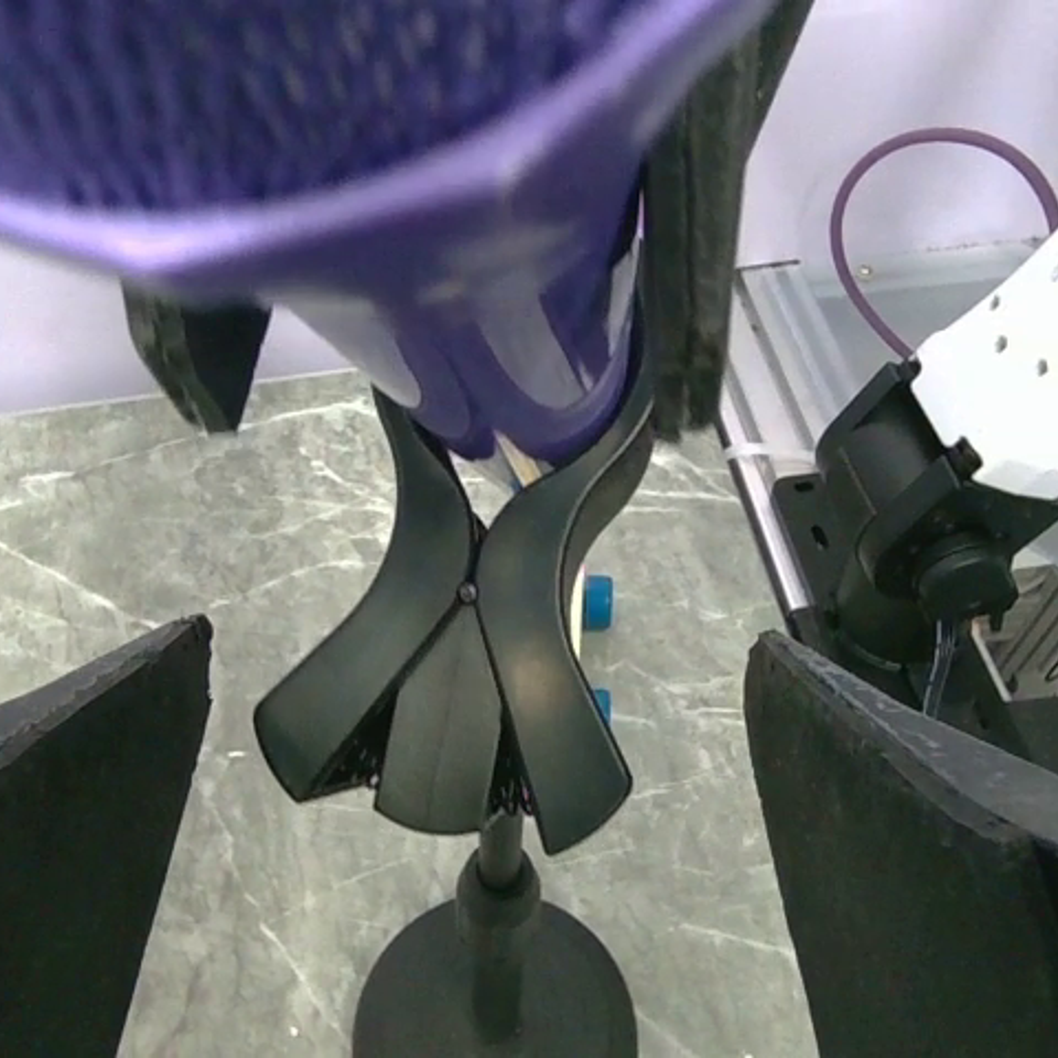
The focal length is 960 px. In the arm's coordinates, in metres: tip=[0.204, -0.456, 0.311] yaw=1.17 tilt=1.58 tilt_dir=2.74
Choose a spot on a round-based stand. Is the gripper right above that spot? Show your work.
Round-based stand: at (505, 1008)
Going straight down, the gripper lands at: (474, 646)
Gap right in the picture ≈ -0.016 m (as if seen from straight overhead; perspective puts the point's pixel right of the landing spot)
Gap up in the picture ≈ 0.010 m (as if seen from straight overhead; perspective puts the point's pixel below the landing spot)
Picture right, in the arm's axes = (cos(yaw), sin(yaw)) = (cos(1.17), sin(1.17)) = (0.390, 0.921)
Picture up, in the arm's axes = (-sin(yaw), cos(yaw)) = (-0.921, 0.390)
Move = gap right * picture right + gap up * picture up = -0.016 * (0.390, 0.921) + 0.010 * (-0.921, 0.390) = (-0.015, -0.011) m
New position = tip + move = (0.204, -0.456) + (-0.015, -0.011) = (0.189, -0.467) m
Length of the move = sqrt((-0.015)^2 + (-0.011)^2) = 0.019 m
Lined up (within 0.02 m)? 0.019 < 0.02, so yes
